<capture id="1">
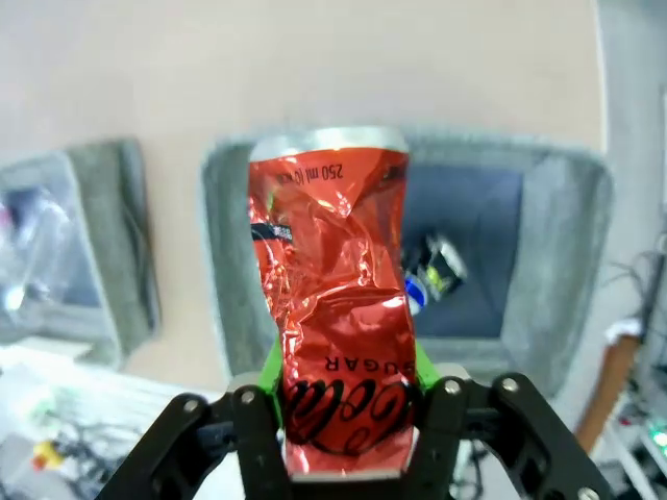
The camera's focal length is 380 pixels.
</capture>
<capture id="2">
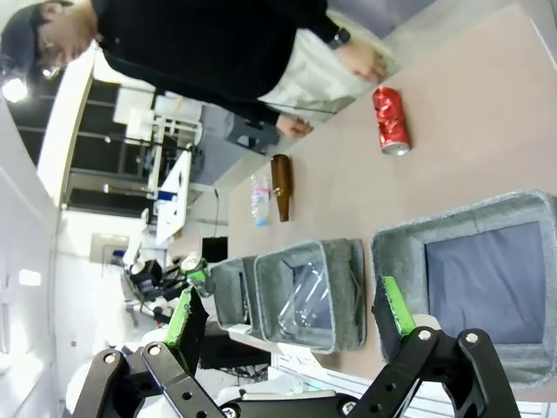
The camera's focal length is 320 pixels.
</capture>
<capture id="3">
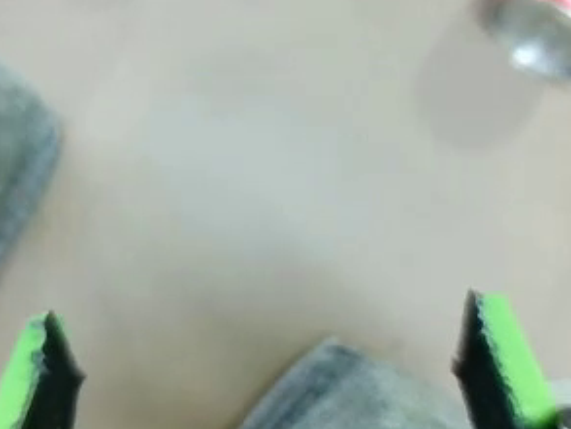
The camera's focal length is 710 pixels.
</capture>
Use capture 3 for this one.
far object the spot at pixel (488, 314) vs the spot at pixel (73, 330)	The spot at pixel (73, 330)
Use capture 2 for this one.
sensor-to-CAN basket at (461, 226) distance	41.2 cm
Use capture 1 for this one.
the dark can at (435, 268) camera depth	29.1 cm
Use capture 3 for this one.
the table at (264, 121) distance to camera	27.6 cm
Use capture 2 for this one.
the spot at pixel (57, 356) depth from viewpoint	410.8 cm
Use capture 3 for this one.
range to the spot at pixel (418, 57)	28.8 cm
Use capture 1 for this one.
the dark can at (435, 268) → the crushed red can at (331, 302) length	19.5 cm
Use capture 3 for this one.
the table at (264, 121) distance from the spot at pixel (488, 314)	16.2 cm
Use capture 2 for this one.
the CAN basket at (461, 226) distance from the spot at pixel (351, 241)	25.1 cm
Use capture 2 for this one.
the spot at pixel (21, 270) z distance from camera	297.9 cm
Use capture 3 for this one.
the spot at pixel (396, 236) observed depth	28.5 cm
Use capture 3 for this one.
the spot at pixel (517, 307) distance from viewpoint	29.4 cm
